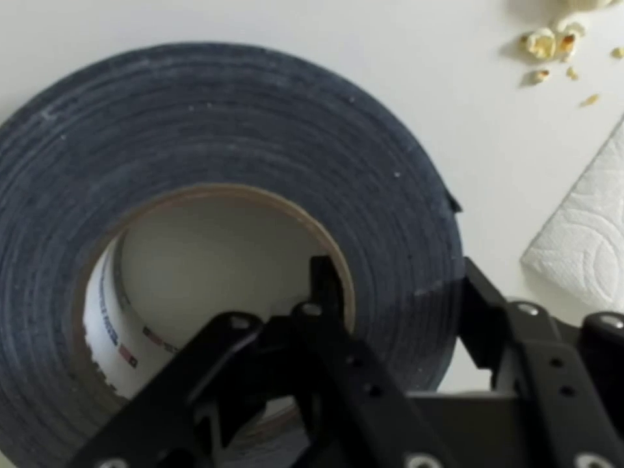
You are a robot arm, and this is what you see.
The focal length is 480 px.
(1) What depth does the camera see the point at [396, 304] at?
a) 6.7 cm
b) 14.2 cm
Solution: b
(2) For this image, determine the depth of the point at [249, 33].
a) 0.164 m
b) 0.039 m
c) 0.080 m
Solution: a
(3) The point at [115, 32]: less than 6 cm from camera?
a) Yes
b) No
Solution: b
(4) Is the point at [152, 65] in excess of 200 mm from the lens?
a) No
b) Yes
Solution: a
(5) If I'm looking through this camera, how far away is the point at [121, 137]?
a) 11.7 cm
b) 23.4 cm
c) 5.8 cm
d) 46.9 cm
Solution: a
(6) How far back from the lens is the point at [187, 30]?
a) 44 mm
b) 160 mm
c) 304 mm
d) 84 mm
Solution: b
